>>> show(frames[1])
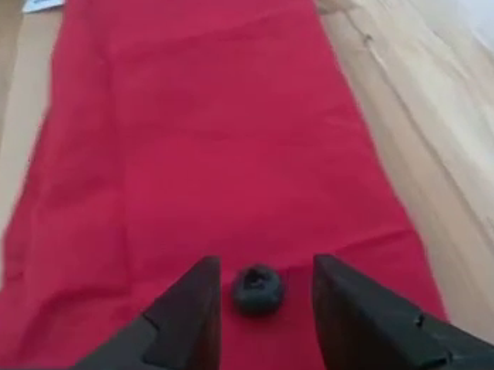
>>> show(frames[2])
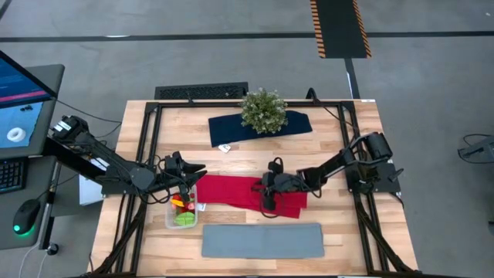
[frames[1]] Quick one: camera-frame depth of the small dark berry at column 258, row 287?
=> Maybe 12.9 cm.
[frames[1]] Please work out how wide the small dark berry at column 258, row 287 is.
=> roughly 1.5 cm
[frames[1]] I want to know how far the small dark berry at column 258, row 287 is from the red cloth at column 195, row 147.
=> About 6.1 cm apart.
